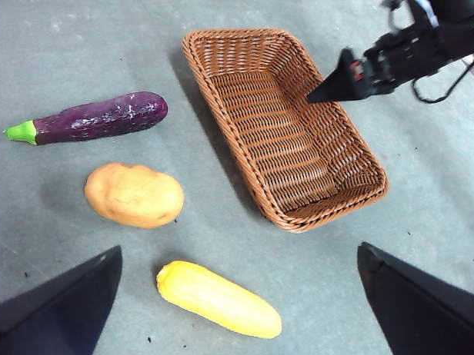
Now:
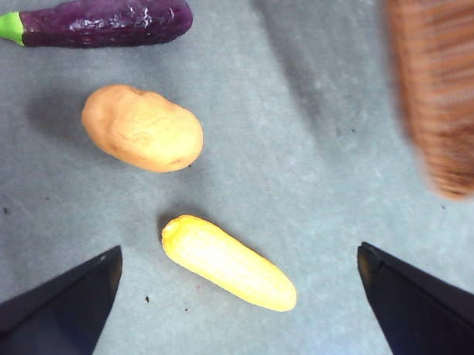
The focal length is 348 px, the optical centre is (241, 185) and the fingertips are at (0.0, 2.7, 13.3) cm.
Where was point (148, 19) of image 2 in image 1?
[132, 113]
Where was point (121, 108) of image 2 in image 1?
[116, 179]
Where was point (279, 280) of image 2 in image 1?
[263, 308]
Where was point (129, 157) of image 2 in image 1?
[124, 218]
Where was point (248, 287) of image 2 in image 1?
[236, 317]
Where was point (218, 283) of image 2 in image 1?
[210, 318]
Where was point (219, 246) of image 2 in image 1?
[205, 282]
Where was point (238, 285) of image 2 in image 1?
[227, 316]
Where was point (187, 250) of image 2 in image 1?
[178, 288]
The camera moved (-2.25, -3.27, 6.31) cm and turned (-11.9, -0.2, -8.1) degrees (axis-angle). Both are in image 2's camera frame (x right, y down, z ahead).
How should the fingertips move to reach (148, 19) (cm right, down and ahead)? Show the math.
Same point in image 1: (132, 113)
Lens distortion: small
With the camera's turn undone = (132, 113) rotated by (11.9, 0.2, 8.1) degrees = (143, 17)
Shift in x = 143 - 148 = -5 px, too small to triangulate
Depth: about 31.0 cm
Right of the camera: about -8.2 cm
Down from the camera: about -14.6 cm
From the fingertips = (right, down, depth) - fingertips = (-8.2, -14.6, 31.0) - (0.0, 2.7, 13.3) = (-8.2, -17.3, 17.7) cm
Is that point where the fingertips would close? no
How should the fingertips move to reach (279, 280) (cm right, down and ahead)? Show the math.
Same point in image 1: (263, 308)
Lens distortion: small
With the camera's turn undone = (263, 308) rotated by (11.9, 0.2, 8.1) degrees = (251, 233)
Shift in y = 233 - 280 = -47 px
Pixels from centre = 233 - 185 = 48 px
Depth = (focal length * move down - pixels from centre * move ahead) / shift = (348 * (-3.27) - 48 * 6.31) / (-47) = (-1137.96 - 302.88) / (-47) = -1440.84 / (-47) = 30.7 cm
Right of the camera = (x - centre x) * depth / focal length = (279 - 241) * 30.7 / 348 = 3.4 cm
Down from the camera = (y - centre y) * depth / focal length = (280 - 185) * 30.7 / 348 = 8.4 cm
From the fingertips = (right, down, depth) - fingertips = (3.4, 8.4, 30.7) - (0.0, 2.7, 13.3) = (3.4, 5.7, 17.4) cm
Is that point where the fingertips would close? no
